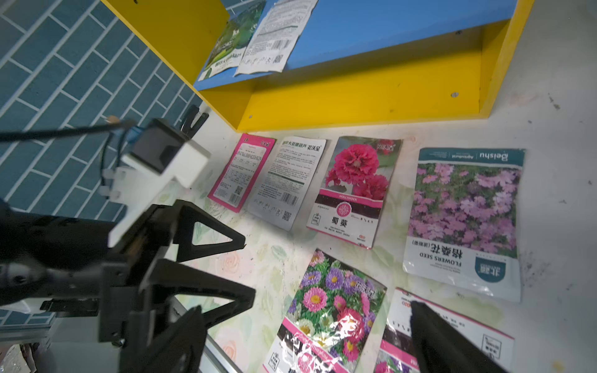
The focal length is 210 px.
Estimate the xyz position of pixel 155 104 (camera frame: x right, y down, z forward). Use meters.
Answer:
(-0.469, -0.268, 0.675)

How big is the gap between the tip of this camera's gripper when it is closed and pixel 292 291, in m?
0.25

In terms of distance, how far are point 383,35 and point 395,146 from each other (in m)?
0.15

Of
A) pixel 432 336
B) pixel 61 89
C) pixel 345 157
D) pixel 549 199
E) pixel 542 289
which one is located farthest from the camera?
pixel 61 89

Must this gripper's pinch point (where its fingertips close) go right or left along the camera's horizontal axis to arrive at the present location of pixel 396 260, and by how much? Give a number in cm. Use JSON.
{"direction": "right", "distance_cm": 12.7}

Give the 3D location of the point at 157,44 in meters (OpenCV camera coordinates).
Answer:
(-0.256, -0.246, 0.372)

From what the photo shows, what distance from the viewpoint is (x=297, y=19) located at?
339 millimetres

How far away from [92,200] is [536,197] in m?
0.95

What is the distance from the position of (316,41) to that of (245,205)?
298 mm

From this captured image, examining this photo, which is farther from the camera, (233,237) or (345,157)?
(345,157)

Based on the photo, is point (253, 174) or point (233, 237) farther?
point (253, 174)

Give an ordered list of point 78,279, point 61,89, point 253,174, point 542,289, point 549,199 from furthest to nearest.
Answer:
point 61,89 → point 253,174 → point 549,199 → point 542,289 → point 78,279

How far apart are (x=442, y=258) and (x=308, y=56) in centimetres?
30.1

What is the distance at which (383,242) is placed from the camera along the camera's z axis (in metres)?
0.30

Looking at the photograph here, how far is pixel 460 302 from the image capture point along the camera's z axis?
9.24 inches

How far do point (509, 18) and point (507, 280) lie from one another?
243mm

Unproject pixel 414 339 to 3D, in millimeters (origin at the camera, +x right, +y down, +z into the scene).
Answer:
(47, 57, 88)

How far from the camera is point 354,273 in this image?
29.5 centimetres

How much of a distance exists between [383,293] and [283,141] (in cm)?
32.6

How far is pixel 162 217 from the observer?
0.17 metres

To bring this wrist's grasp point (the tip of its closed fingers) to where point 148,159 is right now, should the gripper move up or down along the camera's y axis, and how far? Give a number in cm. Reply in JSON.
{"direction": "up", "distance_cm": 7.2}

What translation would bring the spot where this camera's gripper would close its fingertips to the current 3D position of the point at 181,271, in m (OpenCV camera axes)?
(-0.081, -0.001, 0.045)

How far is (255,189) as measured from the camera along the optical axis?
439 mm

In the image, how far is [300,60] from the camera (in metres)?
0.30

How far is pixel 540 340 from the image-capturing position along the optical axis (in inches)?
7.86

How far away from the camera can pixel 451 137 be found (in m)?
0.31

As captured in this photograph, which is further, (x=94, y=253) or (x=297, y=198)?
(x=297, y=198)
